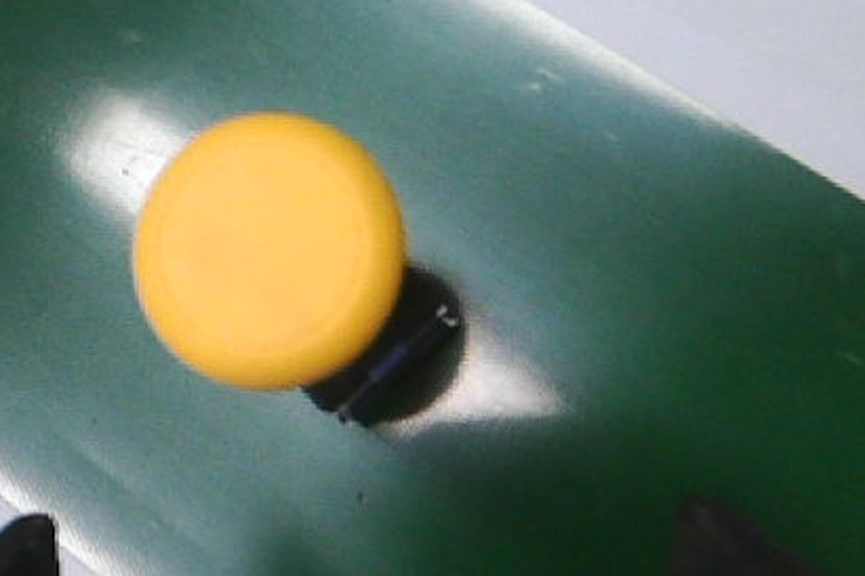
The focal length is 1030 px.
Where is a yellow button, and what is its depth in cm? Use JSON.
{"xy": [268, 238], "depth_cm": 13.6}
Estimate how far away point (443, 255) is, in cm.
21.2
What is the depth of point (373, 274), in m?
0.134
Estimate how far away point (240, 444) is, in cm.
21.3
